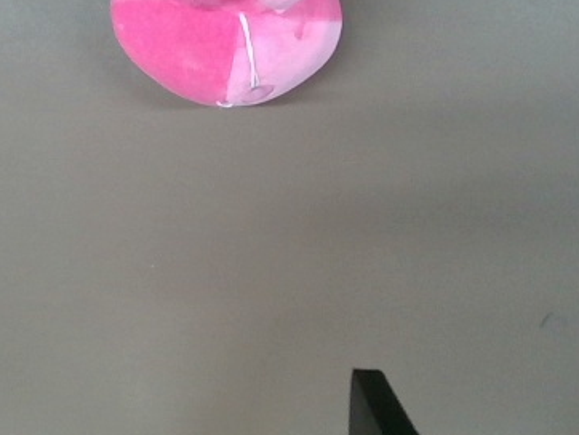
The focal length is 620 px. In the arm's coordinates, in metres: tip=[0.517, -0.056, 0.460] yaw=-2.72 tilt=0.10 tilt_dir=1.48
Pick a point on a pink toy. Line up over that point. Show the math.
Pink toy: at (224, 19)
Going straight down, the gripper lands at: (219, 153)
Gap right in the picture ≈ 0.010 m
Gap up in the picture ≈ 0.119 m
Picture right, in the arm's axes = (cos(yaw), sin(yaw)) = (cos(-2.72), sin(-2.72)) = (-0.912, -0.409)
Picture up, in the arm's axes = (-sin(yaw), cos(yaw)) = (0.409, -0.912)
Move = gap right × picture right + gap up × picture up = 0.010 × (-0.912, -0.409) + 0.119 × (0.409, -0.912) = (0.040, -0.113) m
Goal = tip + move = (0.517, -0.056) + (0.040, -0.113) = (0.557, -0.169) m
Length of the move = √(0.040² + (-0.113)²) = 0.120 m
Lined up before the move (within 0.02 m)? 0.120 ≥ 0.02, so no
